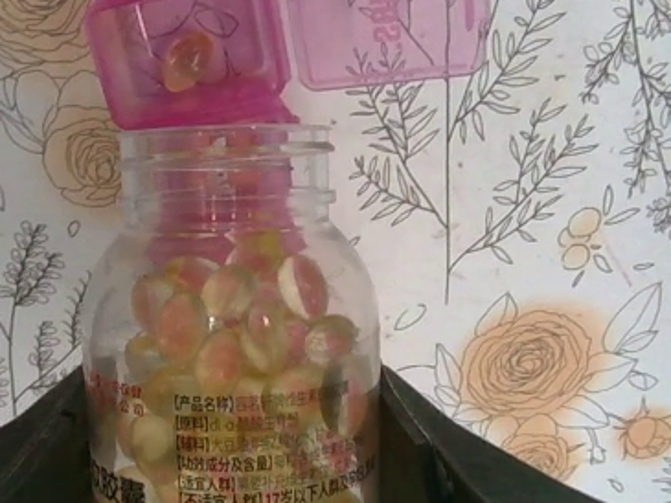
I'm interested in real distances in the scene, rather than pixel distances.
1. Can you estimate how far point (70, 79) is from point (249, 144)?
About 8.0cm.
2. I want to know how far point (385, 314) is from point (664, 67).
About 9.6cm.
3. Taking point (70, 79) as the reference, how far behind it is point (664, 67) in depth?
About 2.7cm.
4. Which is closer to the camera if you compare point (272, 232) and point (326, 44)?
Point (272, 232).
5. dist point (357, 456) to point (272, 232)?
About 3.8cm.
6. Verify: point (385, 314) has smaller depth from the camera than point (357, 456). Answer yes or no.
No.
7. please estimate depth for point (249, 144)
About 10.9cm.
